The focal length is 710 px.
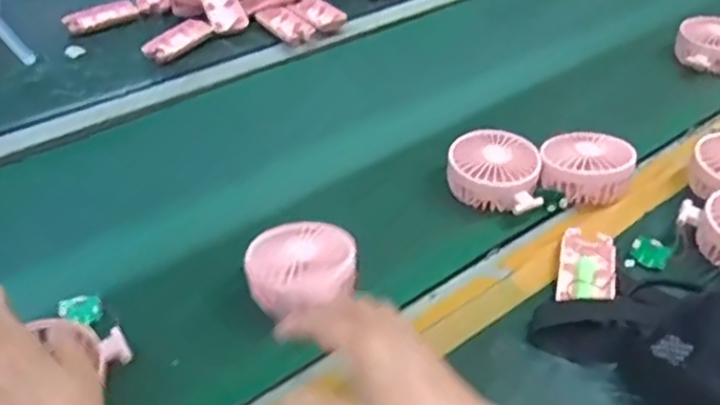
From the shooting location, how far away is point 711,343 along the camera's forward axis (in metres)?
0.473

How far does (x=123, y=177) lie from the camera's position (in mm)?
781

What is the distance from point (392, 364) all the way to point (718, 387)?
0.760ft

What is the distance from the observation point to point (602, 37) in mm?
1135

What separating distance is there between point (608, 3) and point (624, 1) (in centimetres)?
3.5

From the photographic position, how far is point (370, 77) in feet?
3.075

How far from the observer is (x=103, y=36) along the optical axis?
0.937 m

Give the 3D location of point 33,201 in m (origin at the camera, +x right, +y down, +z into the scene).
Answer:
(-0.331, -0.001, 0.721)

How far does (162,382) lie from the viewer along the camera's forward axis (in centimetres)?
52.0

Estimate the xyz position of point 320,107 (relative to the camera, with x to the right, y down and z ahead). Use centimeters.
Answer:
(-5.1, -12.1, 90.3)

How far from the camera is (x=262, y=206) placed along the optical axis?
0.871m

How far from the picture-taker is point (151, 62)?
85.6 cm

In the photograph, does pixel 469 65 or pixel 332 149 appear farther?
pixel 469 65

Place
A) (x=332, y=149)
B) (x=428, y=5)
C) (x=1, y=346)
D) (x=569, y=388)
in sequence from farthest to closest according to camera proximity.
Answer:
(x=428, y=5) > (x=332, y=149) > (x=569, y=388) > (x=1, y=346)

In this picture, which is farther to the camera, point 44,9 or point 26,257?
point 44,9

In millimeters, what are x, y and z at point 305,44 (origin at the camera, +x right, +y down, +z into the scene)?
(-69, -200, 898)

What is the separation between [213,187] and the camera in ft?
2.753

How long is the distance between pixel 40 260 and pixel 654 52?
0.758 m

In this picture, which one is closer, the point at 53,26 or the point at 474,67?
the point at 53,26

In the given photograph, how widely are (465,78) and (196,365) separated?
63.2cm

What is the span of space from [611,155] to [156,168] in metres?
0.485

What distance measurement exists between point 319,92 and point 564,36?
17.29 inches

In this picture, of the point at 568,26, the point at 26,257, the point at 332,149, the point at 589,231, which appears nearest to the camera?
the point at 589,231
